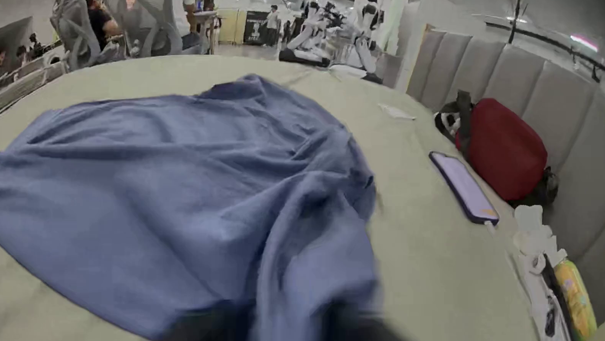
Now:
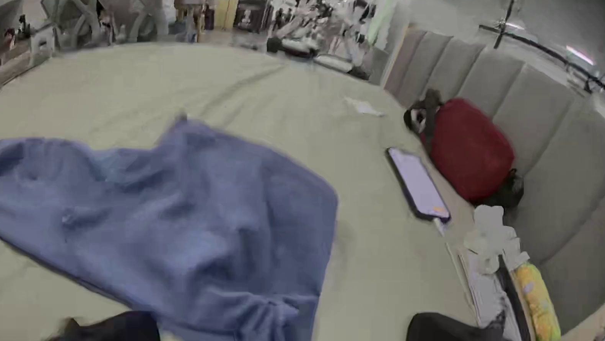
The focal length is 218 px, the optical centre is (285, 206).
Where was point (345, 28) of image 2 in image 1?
[356, 36]
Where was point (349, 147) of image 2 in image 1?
[396, 152]
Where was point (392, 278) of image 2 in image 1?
[466, 285]
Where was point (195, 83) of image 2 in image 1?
hidden
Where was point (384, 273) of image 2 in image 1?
[458, 281]
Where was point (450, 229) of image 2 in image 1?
[499, 231]
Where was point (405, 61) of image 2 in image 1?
[426, 64]
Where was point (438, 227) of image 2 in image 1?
[490, 229]
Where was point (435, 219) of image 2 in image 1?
[487, 222]
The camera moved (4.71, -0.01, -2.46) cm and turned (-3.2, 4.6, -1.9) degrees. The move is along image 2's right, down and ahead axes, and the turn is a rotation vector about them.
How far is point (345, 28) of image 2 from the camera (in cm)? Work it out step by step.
In image 1: (356, 36)
Lens distortion: too large to triangulate
Estimated depth ≈ 202.5 cm
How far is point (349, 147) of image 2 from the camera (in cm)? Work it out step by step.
In image 1: (396, 152)
Lens distortion: too large to triangulate
Estimated depth ≈ 33.8 cm
